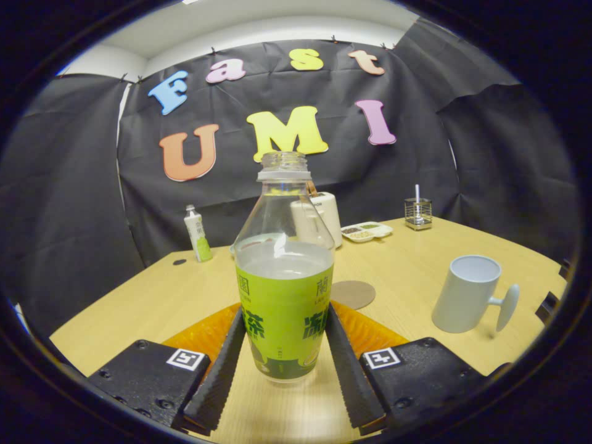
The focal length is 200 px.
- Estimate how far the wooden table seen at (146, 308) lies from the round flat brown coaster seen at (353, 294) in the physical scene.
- approx 41.6 centimetres
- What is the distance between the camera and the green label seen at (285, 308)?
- Depth: 10.0 centimetres.
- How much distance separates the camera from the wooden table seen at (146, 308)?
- Looks like 28.7 centimetres.
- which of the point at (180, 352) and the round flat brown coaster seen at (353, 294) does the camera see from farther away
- The round flat brown coaster seen at (353, 294) is further away.
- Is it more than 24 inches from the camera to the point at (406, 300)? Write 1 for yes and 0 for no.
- 0
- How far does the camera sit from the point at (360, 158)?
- Roughly 80.5 centimetres from the viewpoint.
